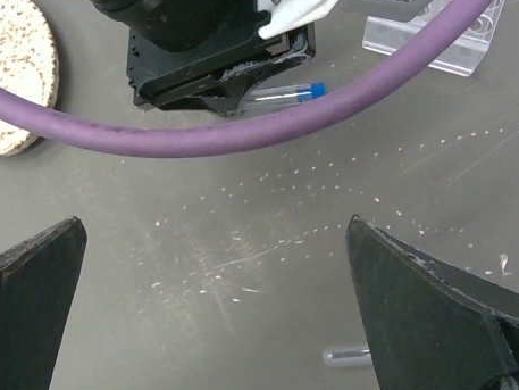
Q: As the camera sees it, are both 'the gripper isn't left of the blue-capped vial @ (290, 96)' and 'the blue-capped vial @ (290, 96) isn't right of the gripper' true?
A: No
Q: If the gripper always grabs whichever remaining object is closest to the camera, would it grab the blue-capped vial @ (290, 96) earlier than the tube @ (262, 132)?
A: No
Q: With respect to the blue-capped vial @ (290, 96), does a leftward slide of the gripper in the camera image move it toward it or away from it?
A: Away from it
